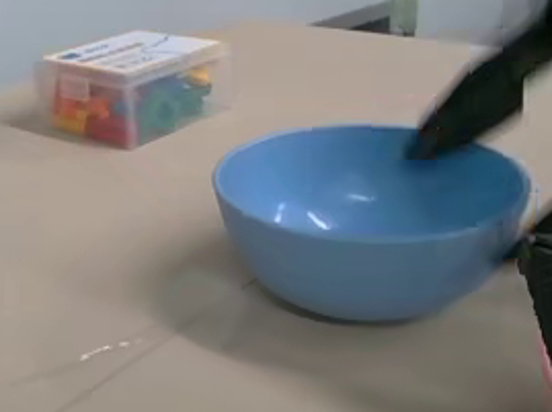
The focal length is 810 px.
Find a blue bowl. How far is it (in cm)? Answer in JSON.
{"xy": [370, 214], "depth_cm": 40.7}
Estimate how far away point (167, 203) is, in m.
0.481
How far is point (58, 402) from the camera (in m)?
0.312
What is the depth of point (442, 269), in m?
0.313
